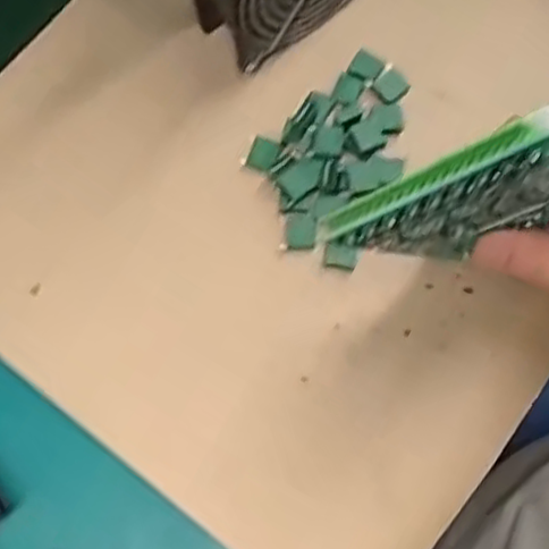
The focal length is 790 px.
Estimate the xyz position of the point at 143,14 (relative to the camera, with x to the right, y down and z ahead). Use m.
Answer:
(-0.068, -0.135, 0.431)

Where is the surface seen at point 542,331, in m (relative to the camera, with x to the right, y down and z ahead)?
(0.149, 0.032, 0.432)

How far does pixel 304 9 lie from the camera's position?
44.8cm

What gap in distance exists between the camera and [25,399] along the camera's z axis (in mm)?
415

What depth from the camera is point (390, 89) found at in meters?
0.460

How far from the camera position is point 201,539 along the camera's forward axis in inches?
15.65

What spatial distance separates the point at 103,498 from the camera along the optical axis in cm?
40.1

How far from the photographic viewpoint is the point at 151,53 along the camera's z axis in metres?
0.451

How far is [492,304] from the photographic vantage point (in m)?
0.429

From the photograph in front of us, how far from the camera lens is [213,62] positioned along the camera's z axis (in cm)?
46.7

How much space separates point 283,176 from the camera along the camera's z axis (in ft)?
1.446
